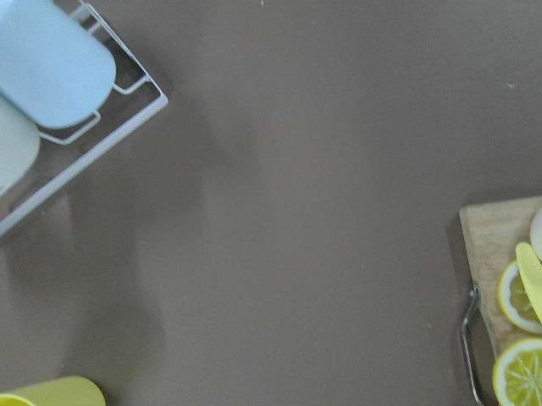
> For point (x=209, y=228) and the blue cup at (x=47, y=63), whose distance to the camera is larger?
point (x=209, y=228)
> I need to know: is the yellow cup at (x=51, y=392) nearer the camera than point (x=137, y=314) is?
yep
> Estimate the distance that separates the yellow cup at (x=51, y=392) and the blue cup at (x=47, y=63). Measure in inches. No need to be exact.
9
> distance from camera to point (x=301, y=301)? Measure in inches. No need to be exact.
13
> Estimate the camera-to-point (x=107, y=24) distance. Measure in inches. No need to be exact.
15
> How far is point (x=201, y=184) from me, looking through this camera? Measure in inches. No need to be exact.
14
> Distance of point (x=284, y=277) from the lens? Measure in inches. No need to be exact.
13
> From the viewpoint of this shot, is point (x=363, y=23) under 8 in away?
nope
